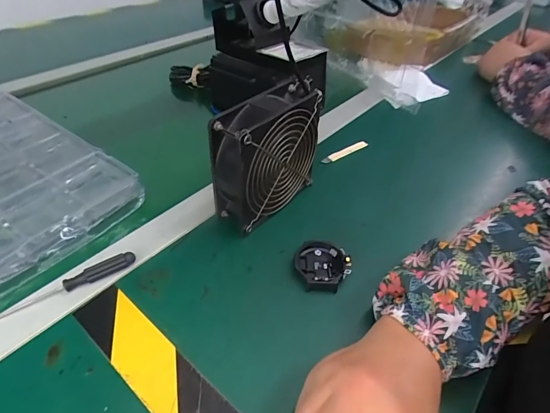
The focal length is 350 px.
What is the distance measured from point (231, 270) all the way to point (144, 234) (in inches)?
3.85

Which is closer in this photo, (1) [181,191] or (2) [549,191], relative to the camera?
(2) [549,191]

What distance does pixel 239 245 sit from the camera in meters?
0.358

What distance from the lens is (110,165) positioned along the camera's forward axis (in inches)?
16.37

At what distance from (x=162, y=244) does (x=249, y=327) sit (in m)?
0.127

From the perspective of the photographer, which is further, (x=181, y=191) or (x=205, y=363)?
(x=181, y=191)

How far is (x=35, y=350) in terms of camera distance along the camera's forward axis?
270mm

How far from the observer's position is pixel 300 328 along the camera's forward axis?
11.83 inches

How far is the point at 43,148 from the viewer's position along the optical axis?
0.444 metres

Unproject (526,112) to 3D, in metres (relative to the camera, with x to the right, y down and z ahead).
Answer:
(0.415, -0.155, 0.584)

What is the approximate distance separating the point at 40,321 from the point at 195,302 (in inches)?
4.81

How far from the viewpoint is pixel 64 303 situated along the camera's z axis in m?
0.296

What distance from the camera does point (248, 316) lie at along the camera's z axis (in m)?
0.306

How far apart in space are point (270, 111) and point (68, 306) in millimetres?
240

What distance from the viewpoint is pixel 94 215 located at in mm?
370

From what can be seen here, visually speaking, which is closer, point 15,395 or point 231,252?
point 15,395

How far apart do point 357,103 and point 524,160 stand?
0.945 ft

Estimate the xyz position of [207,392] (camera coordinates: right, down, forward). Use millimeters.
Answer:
(-48, 133, 254)

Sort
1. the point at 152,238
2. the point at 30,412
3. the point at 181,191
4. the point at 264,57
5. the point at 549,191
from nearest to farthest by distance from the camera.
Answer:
the point at 30,412 → the point at 549,191 → the point at 152,238 → the point at 264,57 → the point at 181,191

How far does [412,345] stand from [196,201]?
25.9cm

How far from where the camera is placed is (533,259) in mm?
268

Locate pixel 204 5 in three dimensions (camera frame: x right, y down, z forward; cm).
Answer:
(-21.7, -61.7, 108.9)

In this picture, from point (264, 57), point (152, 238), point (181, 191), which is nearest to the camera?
point (152, 238)
